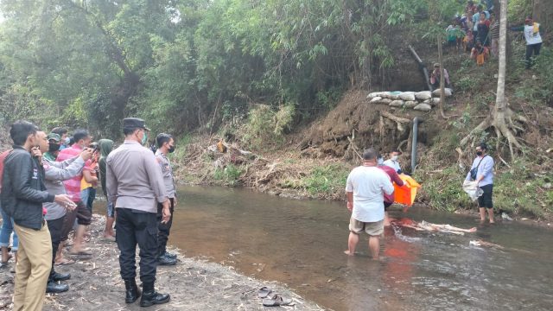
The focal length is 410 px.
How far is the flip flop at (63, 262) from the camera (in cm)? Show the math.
Edges: (54, 262), (74, 261)
Physical size ≈ 29.2 cm
Size in pixels = √((74 - 54)² + (262 - 261)²) = 20 px
Distance from the camera = focal length · physical size / size in pixels = 410 · 29.2 / 20 = 598.6 cm
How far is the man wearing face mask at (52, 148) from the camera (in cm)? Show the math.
Edges: (55, 133), (49, 161)
Physical size ≈ 38.4 cm
Size in pixels = √((55 - 49)² + (161 - 133)²) = 29 px
Distance from the camera = focal length · physical size / size in pixels = 410 · 38.4 / 29 = 542.9 cm
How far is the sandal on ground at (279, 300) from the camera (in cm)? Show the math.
Edges: (261, 301), (292, 300)
Physical size ≈ 34.0 cm
Size in pixels = √((292 - 261)² + (301 - 300)²) = 31 px
Distance from the camera = focal length · physical size / size in pixels = 410 · 34.0 / 31 = 449.7 cm
